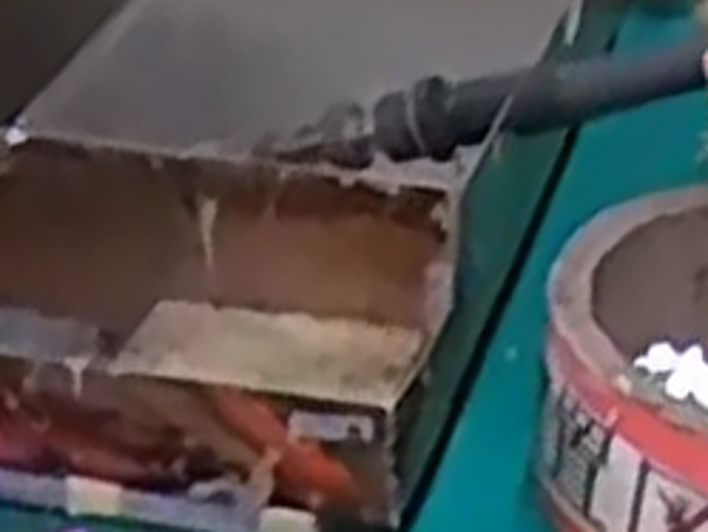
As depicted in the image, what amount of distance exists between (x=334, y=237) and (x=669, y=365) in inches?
3.60

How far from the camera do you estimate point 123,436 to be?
1.505ft

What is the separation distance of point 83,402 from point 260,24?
26.2 cm

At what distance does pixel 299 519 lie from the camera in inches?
18.23

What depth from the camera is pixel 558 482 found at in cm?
46.6

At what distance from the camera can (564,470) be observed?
18.24 inches

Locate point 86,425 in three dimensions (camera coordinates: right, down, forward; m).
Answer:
(-0.058, 0.035, 0.460)

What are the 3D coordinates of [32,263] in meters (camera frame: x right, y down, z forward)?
(-0.076, -0.001, 0.498)

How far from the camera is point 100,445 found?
46.3cm

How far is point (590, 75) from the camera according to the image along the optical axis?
1.639 feet

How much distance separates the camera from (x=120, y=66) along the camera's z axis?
66.7 cm

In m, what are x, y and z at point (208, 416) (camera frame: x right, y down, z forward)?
(-0.031, 0.033, 0.452)

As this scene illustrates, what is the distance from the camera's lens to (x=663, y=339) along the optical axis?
0.510 m

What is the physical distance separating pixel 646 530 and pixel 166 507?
107 millimetres

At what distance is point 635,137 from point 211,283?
198mm

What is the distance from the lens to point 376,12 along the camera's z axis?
0.694 meters
